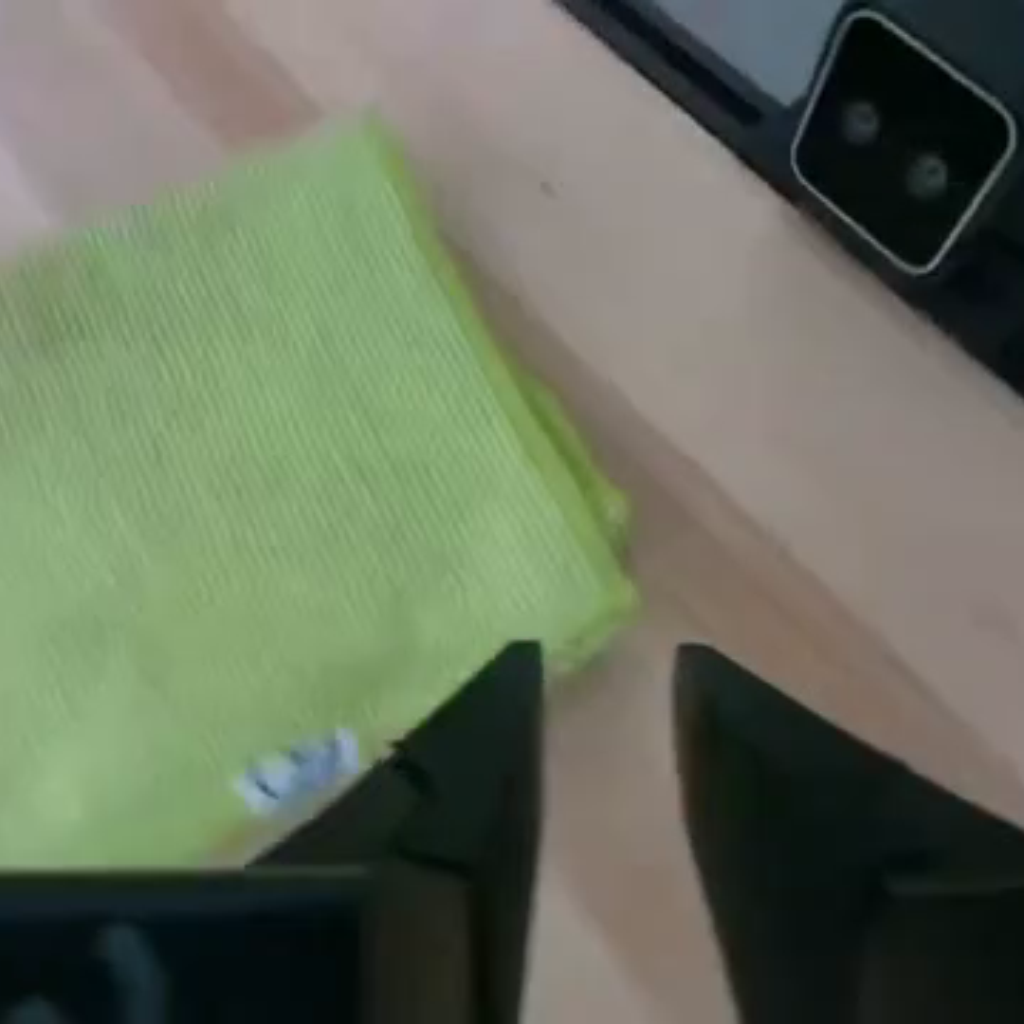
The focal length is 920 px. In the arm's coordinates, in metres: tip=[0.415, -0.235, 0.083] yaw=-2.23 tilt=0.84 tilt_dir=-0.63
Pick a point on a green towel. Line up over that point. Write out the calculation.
Green towel: pixel (123, 524)
Where the gripper would land: (593, 794)
Gap right in the picture ~ -0.094 m
Gap up in the picture ~ 0.053 m
Picture right, in the arm's axes = (cos(yaw), sin(yaw)) = (cos(-2.23), sin(-2.23)) = (-0.612, -0.790)
Picture up, in the arm's axes = (-sin(yaw), cos(yaw)) = (0.790, -0.612)
Move = gap right * picture right + gap up * picture up = -0.094 * (-0.612, -0.790) + 0.053 * (0.790, -0.612) = (0.099, 0.042) m
Target = tip + move = (0.415, -0.235) + (0.099, 0.042) = (0.514, -0.193) m
Length of the move = sqrt(0.099**2 + 0.042**2) = 0.108 m
Lined up to begin with (within 0.02 m)? 0.108 >= 0.02, so no
